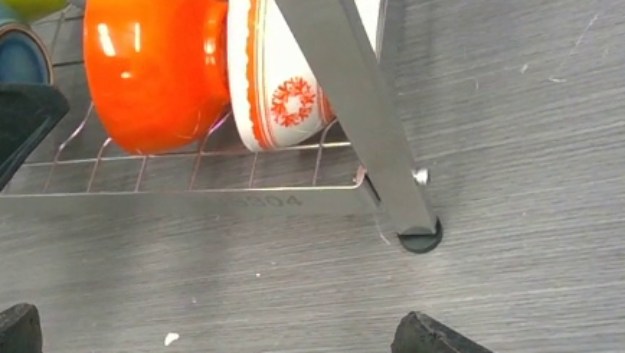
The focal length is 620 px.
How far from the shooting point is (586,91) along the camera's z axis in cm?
35.3

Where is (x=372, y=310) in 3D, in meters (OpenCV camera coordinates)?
(0.032, 0.072, 0.337)

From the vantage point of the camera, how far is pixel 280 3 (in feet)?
0.62

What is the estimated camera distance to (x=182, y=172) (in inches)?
16.60

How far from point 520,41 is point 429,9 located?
0.199ft

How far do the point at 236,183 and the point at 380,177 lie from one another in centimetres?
14.4

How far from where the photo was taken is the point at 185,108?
12.71 inches

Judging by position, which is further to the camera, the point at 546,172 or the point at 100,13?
the point at 546,172

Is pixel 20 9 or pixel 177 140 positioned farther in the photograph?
pixel 20 9

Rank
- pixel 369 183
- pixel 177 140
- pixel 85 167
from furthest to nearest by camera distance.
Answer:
1. pixel 85 167
2. pixel 177 140
3. pixel 369 183

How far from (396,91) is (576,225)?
5.08 inches

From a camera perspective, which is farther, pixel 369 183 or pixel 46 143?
pixel 46 143

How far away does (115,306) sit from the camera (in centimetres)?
39.3

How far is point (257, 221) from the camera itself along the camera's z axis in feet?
1.27

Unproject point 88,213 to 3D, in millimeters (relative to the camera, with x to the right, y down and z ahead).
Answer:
(-163, 27, 436)

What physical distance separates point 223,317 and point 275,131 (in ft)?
0.42

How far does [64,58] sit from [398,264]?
1.115 feet

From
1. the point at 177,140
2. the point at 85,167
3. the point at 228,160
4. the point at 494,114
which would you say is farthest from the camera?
the point at 85,167

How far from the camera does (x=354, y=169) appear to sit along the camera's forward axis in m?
0.38

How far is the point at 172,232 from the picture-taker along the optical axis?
403mm

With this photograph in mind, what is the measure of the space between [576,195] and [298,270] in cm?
14.9

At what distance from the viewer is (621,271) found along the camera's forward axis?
1.008 feet

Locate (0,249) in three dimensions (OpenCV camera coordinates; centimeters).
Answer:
(-24.1, 5.5, 45.2)
